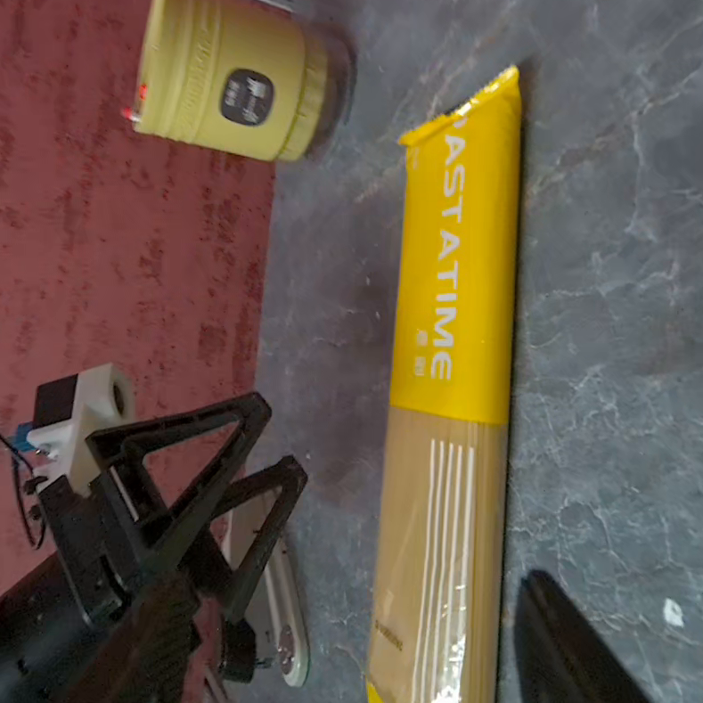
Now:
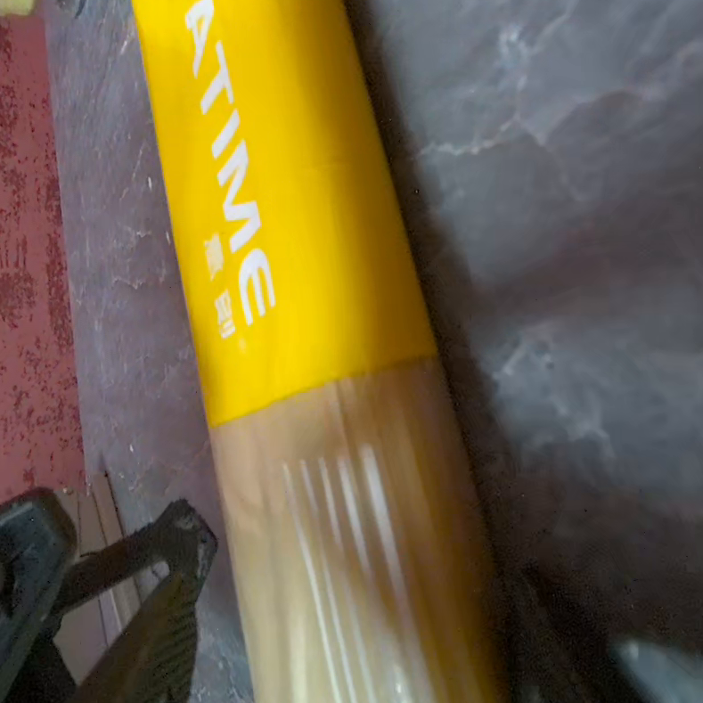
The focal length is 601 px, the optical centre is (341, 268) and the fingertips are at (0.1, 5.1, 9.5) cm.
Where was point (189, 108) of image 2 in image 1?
[428, 272]
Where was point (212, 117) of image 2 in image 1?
[441, 284]
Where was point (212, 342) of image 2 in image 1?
[408, 373]
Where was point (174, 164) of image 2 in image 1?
[407, 290]
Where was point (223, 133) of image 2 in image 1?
[444, 295]
